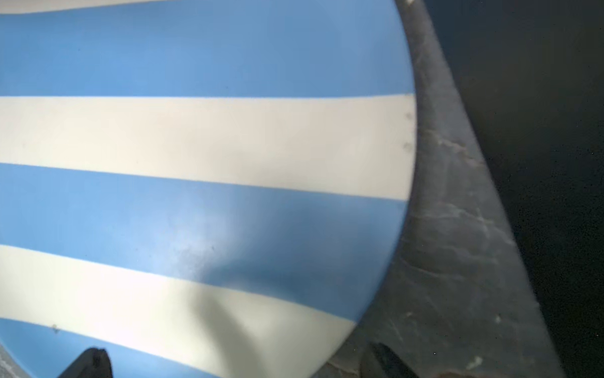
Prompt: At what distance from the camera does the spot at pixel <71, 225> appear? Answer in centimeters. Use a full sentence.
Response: In this image, the depth of the spot at pixel <71, 225> is roughly 12.5 centimeters.

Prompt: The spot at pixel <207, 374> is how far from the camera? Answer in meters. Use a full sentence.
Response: The spot at pixel <207, 374> appears at a camera distance of 0.115 meters.

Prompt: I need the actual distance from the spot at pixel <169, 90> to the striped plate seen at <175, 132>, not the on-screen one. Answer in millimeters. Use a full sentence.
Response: A straight line from the spot at pixel <169, 90> to the striped plate seen at <175, 132> would be 16 millimeters long.

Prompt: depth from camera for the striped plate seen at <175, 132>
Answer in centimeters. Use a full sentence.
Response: The striped plate seen at <175, 132> has a depth from the camera of 12.2 centimeters.

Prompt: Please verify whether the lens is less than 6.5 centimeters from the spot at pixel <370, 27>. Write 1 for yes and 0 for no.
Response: 0

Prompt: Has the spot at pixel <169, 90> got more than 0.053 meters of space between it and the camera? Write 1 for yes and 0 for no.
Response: 1

